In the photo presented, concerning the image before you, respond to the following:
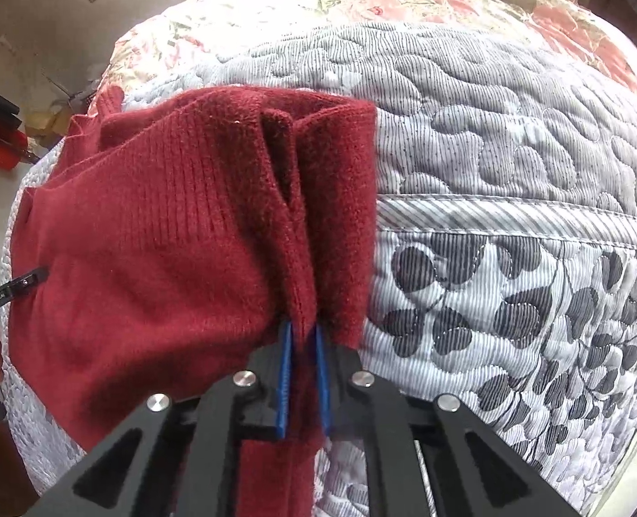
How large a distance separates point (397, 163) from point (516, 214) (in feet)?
0.18

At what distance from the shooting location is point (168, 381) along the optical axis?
0.408 ft

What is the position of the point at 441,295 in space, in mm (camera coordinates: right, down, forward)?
(48, 14, 100)

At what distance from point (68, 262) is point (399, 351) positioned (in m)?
0.27

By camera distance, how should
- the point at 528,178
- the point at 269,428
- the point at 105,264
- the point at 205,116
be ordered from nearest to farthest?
the point at 269,428 < the point at 528,178 < the point at 205,116 < the point at 105,264

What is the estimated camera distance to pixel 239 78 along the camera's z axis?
0.13m

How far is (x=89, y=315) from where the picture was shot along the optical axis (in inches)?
6.20

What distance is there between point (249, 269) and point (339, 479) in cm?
12.1

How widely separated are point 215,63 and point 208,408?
0.19 m

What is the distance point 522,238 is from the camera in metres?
0.09

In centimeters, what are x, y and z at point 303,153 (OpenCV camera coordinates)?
(-0.5, -4.0, 9.9)

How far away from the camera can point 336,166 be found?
0.315 ft

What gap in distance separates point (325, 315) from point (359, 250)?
0.03m

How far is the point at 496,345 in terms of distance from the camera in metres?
0.09

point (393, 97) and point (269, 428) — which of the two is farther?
point (393, 97)

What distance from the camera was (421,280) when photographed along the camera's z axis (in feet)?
0.34

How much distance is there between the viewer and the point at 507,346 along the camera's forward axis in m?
0.09

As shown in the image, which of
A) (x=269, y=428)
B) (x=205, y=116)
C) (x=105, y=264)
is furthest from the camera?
(x=105, y=264)

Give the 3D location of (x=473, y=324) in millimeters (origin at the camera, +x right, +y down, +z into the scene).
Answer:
(61, 26, 95)

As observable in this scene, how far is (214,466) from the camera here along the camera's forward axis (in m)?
0.04

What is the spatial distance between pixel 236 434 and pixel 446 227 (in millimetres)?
100

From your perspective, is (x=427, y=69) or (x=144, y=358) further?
(x=144, y=358)

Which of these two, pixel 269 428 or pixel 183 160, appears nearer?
pixel 269 428
